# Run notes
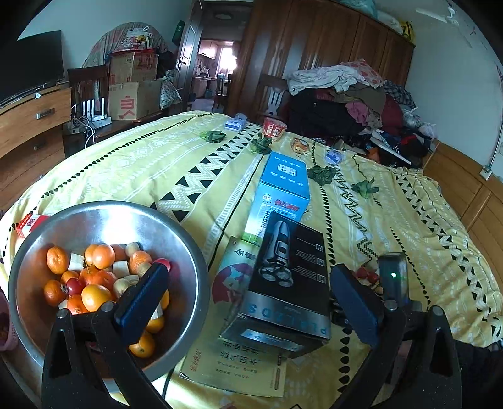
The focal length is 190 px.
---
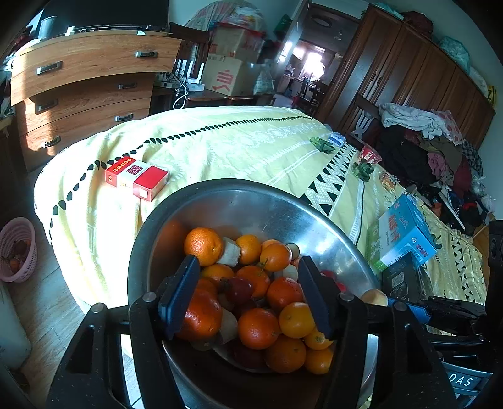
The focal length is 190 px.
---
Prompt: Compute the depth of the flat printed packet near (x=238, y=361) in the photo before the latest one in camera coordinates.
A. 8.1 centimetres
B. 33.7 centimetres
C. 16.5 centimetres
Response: C

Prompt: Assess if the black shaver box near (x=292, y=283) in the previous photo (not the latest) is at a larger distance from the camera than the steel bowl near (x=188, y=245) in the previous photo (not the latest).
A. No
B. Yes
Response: A

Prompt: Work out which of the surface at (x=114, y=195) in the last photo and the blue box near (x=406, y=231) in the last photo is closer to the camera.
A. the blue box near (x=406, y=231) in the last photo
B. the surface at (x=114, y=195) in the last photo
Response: B

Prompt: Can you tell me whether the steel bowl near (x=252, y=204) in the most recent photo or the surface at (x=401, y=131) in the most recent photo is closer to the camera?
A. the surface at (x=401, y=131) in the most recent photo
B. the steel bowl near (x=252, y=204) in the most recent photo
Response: B

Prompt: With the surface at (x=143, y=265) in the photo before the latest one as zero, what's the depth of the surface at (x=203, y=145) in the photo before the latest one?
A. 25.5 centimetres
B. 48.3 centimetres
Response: B

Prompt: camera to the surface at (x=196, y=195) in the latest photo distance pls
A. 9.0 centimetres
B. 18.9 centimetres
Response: B

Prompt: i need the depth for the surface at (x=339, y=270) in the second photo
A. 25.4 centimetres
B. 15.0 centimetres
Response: A

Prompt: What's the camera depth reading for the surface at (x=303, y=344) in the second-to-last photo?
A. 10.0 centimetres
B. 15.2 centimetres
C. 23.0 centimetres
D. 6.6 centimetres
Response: B

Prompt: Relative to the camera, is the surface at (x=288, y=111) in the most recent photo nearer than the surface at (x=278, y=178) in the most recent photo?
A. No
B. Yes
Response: A

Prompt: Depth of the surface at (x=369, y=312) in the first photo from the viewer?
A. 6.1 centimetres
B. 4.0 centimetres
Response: A

